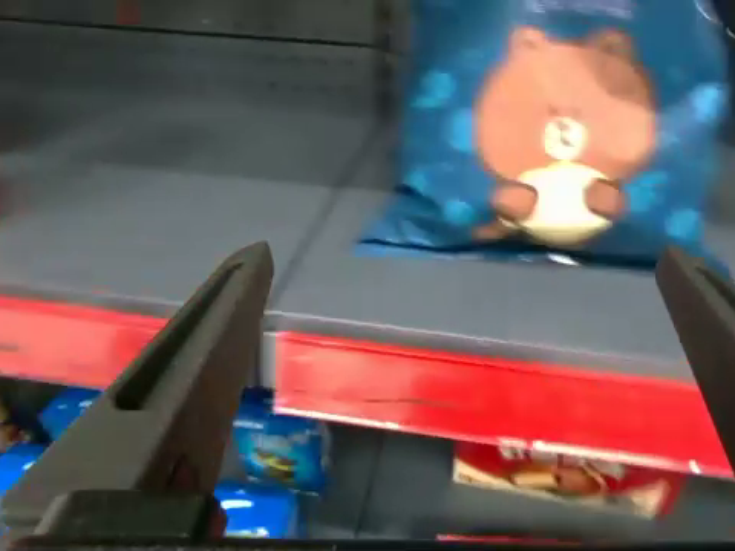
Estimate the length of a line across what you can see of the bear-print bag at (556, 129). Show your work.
True size ≈ 17.0 cm
Opposite edges: (401, 126), (715, 133)
Size in the image = √((715 − 401)² + (133 − 126)²) = 314 px
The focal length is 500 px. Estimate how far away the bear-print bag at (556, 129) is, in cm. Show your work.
Distance = focal length × true size / size in the image = 500 × 17.0 / 314 = 27.1 cm
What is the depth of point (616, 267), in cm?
29.6
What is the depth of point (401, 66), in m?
0.466
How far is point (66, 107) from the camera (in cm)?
46.1
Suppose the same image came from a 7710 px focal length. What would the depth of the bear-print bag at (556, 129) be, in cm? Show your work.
Distance = focal length × true size / size in the image = 7710 × 17.0 / 314 = 417.4 cm
